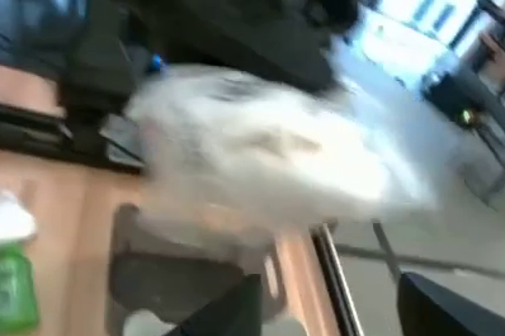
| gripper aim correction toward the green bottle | 28.1 cm left / 16.1 cm down |
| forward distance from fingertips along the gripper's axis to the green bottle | 23.8 cm |
